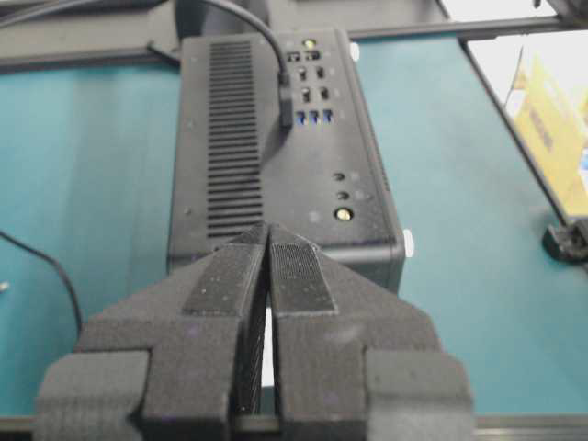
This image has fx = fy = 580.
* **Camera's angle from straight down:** 44°
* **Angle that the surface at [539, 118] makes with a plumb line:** 90°
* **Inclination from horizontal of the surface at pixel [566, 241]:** 14°
